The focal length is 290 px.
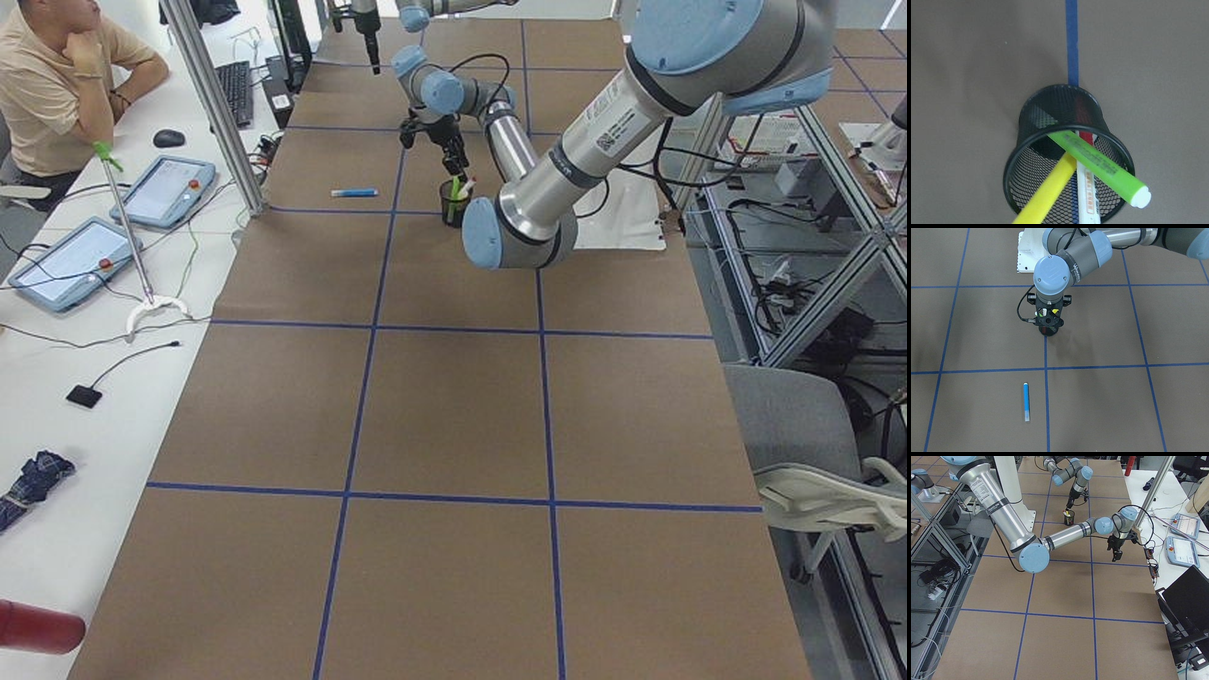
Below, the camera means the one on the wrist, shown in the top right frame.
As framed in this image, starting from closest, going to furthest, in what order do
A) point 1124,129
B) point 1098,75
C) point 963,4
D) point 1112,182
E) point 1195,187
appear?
point 1112,182
point 963,4
point 1098,75
point 1124,129
point 1195,187

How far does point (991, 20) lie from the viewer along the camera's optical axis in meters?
0.240

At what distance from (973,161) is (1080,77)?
0.139m

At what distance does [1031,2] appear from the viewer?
0.236m

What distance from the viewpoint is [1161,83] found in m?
0.271

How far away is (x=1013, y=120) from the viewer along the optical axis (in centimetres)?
27.7

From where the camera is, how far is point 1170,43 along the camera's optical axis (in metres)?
0.256

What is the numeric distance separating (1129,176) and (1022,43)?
143mm

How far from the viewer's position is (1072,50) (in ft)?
0.832

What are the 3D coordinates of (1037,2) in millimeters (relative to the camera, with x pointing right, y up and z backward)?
(-18, 91, -237)

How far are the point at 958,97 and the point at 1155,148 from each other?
0.203m

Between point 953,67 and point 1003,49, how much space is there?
48mm

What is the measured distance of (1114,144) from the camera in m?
0.186

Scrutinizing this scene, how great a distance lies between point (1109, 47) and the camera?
10.03 inches

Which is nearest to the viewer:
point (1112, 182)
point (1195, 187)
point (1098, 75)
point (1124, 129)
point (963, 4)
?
point (1112, 182)

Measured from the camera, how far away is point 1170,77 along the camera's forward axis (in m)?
0.269

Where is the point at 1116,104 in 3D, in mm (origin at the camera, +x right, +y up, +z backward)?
(55, 7, -276)

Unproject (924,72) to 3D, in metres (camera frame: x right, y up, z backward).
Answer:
(-0.122, 0.035, -0.254)

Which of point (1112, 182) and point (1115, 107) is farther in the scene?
point (1115, 107)

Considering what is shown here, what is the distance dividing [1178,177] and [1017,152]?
209 mm

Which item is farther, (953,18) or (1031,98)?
(1031,98)

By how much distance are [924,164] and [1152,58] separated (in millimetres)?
247

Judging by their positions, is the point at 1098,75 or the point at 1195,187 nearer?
the point at 1098,75
